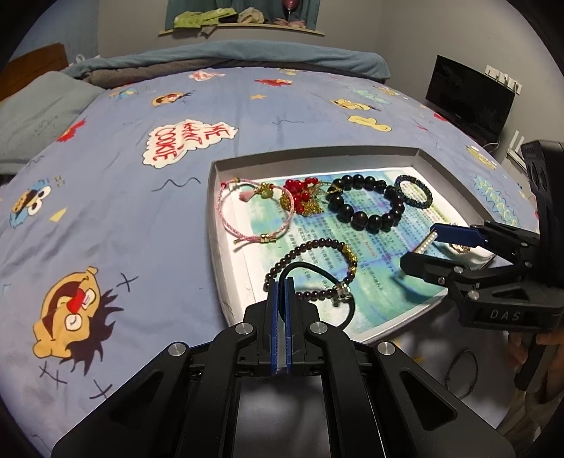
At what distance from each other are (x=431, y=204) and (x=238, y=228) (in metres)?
0.23

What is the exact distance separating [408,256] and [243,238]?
0.13 meters

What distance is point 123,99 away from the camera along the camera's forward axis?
45.4 centimetres

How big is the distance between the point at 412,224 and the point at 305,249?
0.415 ft

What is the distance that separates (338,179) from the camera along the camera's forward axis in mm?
222

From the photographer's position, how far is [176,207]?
195 mm

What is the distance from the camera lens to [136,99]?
1.483 feet

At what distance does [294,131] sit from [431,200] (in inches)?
9.18

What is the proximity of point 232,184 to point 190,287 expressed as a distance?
119mm

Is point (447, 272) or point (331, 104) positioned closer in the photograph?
point (447, 272)

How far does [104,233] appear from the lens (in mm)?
165

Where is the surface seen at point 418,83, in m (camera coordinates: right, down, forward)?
(1.197, -1.316, 1.281)

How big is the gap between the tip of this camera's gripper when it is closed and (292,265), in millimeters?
29

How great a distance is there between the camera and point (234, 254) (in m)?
0.17

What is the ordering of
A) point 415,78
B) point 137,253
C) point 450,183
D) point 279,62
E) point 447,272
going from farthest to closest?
point 415,78
point 279,62
point 450,183
point 137,253
point 447,272

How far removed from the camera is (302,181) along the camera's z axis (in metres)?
0.23

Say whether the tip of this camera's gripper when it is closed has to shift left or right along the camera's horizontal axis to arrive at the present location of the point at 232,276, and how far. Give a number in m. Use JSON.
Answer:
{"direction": "left", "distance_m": 0.035}

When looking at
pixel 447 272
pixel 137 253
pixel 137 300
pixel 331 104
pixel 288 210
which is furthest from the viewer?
pixel 331 104

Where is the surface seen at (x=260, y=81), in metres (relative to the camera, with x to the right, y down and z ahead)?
(-0.072, -0.509, 0.597)

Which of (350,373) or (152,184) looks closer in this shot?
(350,373)

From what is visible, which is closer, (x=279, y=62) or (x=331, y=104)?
(x=331, y=104)

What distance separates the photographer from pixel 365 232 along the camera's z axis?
0.626 feet

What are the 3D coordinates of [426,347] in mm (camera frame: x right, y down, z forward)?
(110, 87, 121)

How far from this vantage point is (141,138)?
0.29m

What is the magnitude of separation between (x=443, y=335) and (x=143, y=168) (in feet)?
1.22

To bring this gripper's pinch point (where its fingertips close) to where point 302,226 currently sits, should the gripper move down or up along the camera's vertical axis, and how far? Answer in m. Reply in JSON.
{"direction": "up", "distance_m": 0.041}

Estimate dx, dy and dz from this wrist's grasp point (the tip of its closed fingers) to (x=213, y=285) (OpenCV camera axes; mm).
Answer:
(-49, 3, 17)
